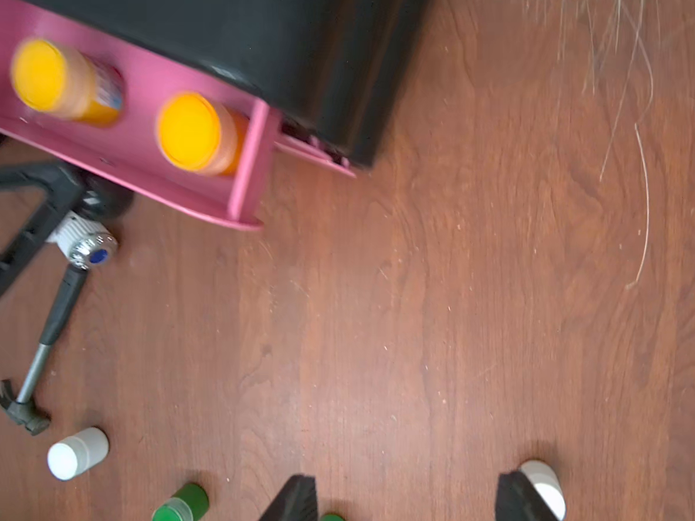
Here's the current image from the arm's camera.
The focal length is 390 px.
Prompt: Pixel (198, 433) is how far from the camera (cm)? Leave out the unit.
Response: 40.2

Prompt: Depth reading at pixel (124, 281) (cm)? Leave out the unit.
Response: 42.3

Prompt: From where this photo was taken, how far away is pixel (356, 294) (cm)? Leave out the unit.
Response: 34.7

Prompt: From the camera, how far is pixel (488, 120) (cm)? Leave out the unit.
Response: 30.5

